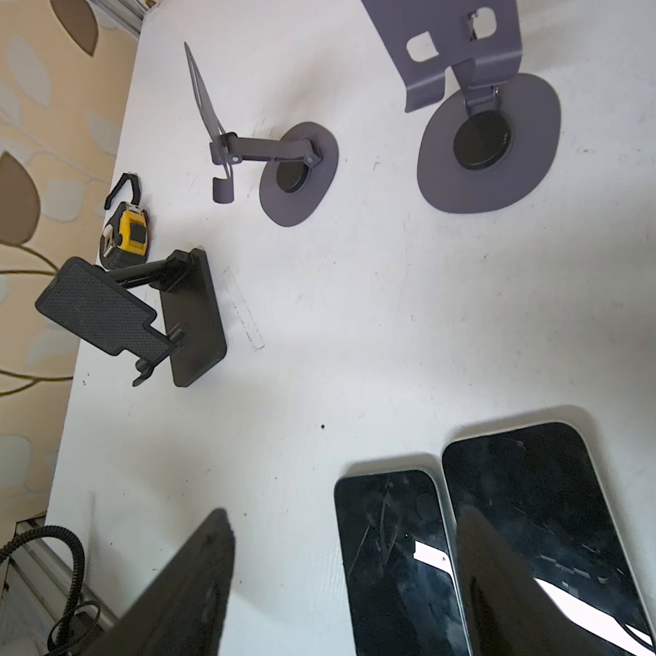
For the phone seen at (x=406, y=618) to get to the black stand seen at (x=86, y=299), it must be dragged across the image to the left.
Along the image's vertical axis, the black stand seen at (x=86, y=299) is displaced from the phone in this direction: up.
